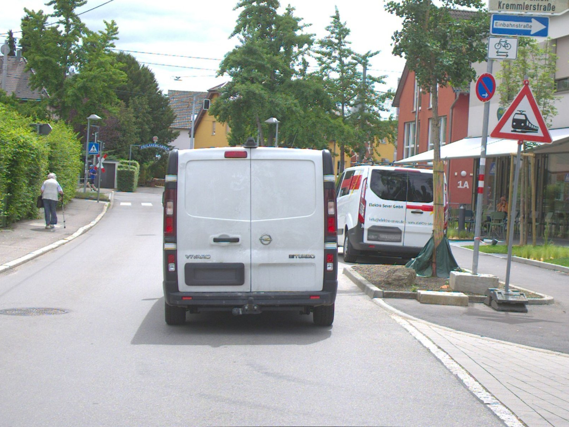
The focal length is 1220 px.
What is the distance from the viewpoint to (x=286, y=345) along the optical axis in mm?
11880

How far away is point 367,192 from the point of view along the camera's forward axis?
23568 millimetres

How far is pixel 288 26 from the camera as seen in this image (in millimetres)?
66088

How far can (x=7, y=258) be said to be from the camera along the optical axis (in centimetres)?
2172

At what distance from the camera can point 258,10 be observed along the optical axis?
65.0 meters

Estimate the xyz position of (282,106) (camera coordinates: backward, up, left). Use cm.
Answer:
(-6391, 555, 12)

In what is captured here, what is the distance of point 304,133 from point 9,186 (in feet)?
117

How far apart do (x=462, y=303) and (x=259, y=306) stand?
4.44m

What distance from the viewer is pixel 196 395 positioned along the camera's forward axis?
9.20 meters

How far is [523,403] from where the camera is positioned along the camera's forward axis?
29.6ft

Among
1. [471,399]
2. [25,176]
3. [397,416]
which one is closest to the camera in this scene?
[397,416]

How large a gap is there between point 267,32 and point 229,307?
1823 inches

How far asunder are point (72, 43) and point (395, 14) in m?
46.9

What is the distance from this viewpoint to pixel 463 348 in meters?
12.1

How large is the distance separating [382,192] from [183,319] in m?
11.2

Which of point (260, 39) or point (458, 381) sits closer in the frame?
point (458, 381)

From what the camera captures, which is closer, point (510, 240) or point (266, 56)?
point (510, 240)

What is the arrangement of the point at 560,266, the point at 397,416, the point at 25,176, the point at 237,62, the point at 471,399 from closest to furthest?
the point at 397,416 < the point at 471,399 < the point at 560,266 < the point at 25,176 < the point at 237,62

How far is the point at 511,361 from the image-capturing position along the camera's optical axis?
1144 cm

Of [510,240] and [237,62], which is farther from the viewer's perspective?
[237,62]

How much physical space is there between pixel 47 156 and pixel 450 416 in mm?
27234

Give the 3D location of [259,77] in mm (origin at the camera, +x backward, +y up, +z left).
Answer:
(-56227, 6225, 1167)

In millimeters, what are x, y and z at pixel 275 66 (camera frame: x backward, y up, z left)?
(-57343, 6875, 437)
